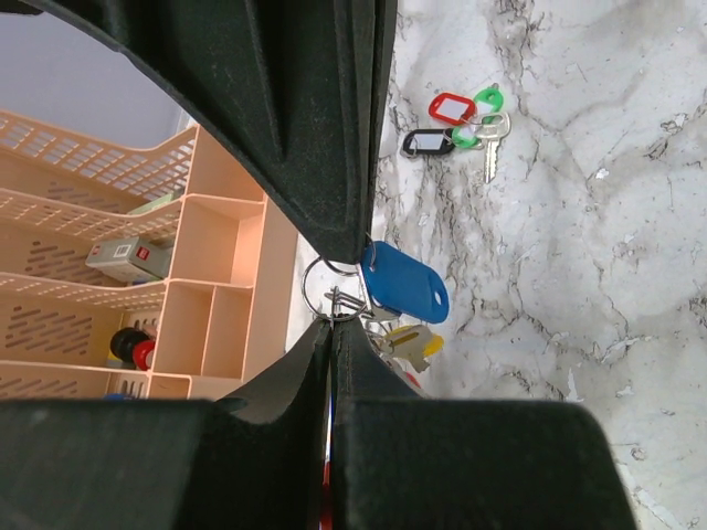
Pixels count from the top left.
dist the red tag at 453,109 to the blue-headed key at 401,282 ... 9.2 inches
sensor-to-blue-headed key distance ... 5.8 inches
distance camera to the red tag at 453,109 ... 13.1 inches
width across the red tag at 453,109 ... 0.9 inches
